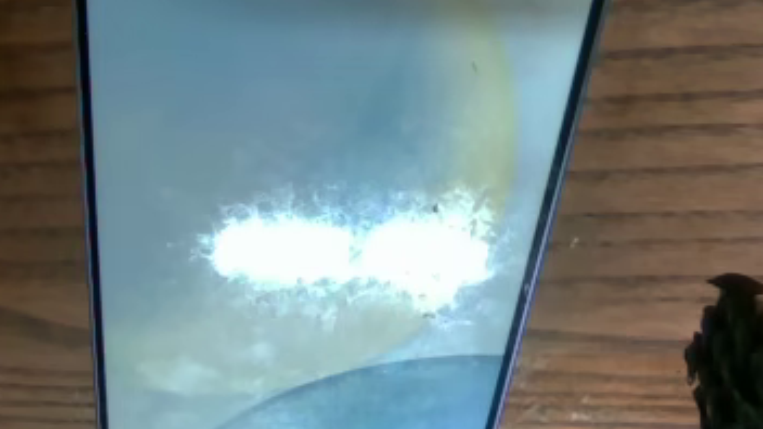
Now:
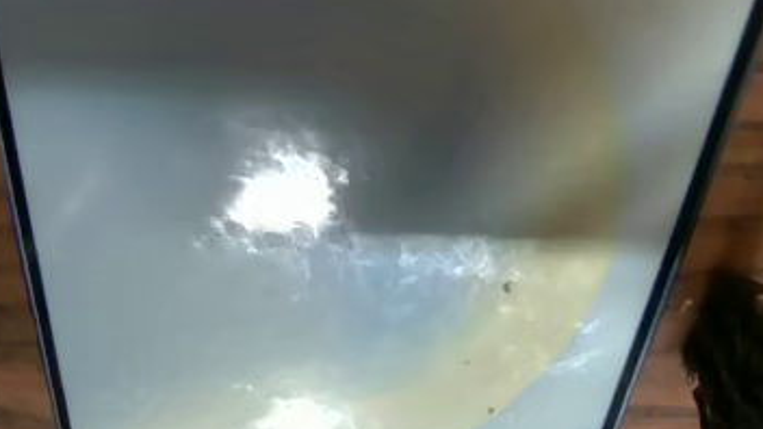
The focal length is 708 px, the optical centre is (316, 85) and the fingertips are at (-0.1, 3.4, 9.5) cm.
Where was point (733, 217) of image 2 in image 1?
[603, 171]
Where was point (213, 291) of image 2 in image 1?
[225, 207]
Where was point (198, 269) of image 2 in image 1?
[215, 187]
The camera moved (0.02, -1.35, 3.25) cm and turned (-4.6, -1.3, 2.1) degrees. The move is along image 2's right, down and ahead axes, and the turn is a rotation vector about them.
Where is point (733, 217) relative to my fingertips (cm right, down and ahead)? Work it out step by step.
In image 1: (603, 171)
Lens distortion: small
Corrected for the turn = (603, 171) rotated by (4.6, 1.3, -2.1) degrees = (622, 103)
Disparity in y = 103 - 217 = -114 px
Pixels from centre = 103 - 85 = 18 px
Depth = (focal length · move down - pixels from centre · move ahead) / disparity = (708 · (-1.35) - 18 · 3.25) / (-114) = (-955.8 - 58.5) / (-114) = -1014.3 / (-114) = 8.9 cm
Right of the camera = (x - centre x) · depth / focal length = (733 - 316) · 8.9 / 708 = 5.2 cm
Down from the camera = (y - centre y) · depth / focal length = (217 - 85) · 8.9 / 708 = 1.7 cm
Offset = (right, down, depth) - fingertips = (5.2, 1.7, 8.9) - (-0.1, 3.4, 9.5) = (5.3, -1.7, -0.6) cm
If I closed now, would that point be between the fingertips? no
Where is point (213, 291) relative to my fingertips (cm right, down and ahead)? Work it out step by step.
In image 1: (225, 207)
Lens distortion: small
Corrected for the turn = (225, 207) rotated by (4.6, 1.3, -2.1) degrees = (246, 152)
Disparity in y = 152 - 291 = -139 px
Pixels from centre = 152 - 85 = 67 px
Depth = (focal length · move down - pixels from centre · move ahead) / disparity = (708 · (-1.35) - 67 · 3.25) / (-139) = (-955.8 - 217.75) / (-139) = -1173.55 / (-139) = 8.4 cm
Right of the camera = (x - centre x) · depth / focal length = (213 - 316) · 8.4 / 708 = -1.2 cm
Down from the camera = (y - centre y) · depth / focal length = (291 - 85) · 8.4 / 708 = 2.4 cm
Offset = (right, down, depth) - fingertips = (-1.2, 2.4, 8.4) - (-0.1, 3.4, 9.5) = (-1.1, -1.0, -1.1) cm
If I closed now, would that point be between the fingertips? maybe
